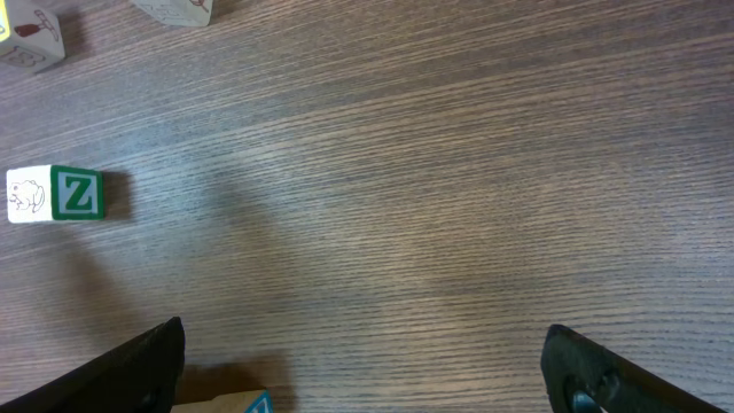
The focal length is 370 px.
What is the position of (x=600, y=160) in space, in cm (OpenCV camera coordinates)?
(10.5, -2.0, 16.3)

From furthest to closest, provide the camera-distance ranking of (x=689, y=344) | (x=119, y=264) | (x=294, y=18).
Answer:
(x=119, y=264)
(x=294, y=18)
(x=689, y=344)

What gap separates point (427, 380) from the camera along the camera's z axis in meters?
0.177

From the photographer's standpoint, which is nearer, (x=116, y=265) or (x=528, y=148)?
(x=528, y=148)

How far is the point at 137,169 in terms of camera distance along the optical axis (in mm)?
216

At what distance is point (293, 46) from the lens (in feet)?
0.645

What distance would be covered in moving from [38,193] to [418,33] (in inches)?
8.37

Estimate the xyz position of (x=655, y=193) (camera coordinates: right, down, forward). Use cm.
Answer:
(12.6, -0.5, 15.8)

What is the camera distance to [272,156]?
0.198 m

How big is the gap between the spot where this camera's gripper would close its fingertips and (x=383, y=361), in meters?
0.097

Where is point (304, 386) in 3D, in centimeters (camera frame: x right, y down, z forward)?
(-3.0, 9.3, 19.1)

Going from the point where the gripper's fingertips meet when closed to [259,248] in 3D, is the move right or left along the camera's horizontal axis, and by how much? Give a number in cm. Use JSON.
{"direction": "left", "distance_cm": 5.5}

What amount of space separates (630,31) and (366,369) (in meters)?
0.197

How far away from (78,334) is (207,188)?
12.4 centimetres

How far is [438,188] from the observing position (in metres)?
0.178

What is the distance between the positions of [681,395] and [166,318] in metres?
0.224

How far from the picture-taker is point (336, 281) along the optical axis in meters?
0.188

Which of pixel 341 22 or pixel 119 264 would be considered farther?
pixel 119 264

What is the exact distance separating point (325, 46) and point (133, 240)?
15.5 centimetres

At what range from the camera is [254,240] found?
0.199m

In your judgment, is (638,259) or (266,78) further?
(266,78)

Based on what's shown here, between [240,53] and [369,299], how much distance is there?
14.9cm

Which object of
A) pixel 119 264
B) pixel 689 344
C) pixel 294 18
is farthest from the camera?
pixel 119 264

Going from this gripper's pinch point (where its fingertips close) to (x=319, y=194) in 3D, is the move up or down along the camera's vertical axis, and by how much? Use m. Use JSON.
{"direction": "up", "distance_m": 0.041}

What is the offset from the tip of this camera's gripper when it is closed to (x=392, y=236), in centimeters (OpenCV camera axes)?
(1.5, -1.9, 8.8)

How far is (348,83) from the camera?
0.190 meters

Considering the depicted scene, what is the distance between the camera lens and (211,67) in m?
0.207
